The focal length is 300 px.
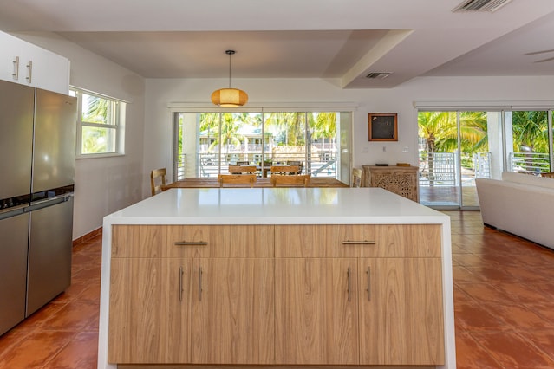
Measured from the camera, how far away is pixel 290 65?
14.9 feet

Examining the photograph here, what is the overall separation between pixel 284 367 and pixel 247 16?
2502 millimetres

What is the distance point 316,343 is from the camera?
129 cm

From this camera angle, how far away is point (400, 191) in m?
5.04

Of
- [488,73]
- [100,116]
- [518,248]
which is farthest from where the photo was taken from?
[488,73]

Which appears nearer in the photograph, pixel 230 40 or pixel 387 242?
pixel 387 242

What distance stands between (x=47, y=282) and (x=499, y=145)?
6.92m

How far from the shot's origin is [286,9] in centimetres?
236

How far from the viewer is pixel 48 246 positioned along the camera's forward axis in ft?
6.75

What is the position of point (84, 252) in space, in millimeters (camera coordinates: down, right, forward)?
(761, -2153, 3330)

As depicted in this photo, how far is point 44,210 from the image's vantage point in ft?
6.57

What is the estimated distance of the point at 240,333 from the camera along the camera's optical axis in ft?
4.25

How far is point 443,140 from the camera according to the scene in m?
5.67

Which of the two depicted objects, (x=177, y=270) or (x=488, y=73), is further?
(x=488, y=73)

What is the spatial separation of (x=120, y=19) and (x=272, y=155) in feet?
12.0

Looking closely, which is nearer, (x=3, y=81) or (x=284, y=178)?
(x=3, y=81)

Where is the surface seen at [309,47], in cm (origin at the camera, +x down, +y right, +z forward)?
(-175, 41, 379)

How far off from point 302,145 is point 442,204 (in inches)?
117

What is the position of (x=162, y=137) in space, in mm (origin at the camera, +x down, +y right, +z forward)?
(-861, -2085, 5426)

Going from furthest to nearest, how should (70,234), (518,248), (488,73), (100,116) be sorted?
(488,73), (100,116), (518,248), (70,234)

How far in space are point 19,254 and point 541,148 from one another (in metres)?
7.52

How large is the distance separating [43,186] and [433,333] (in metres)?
2.42

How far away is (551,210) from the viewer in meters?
3.10
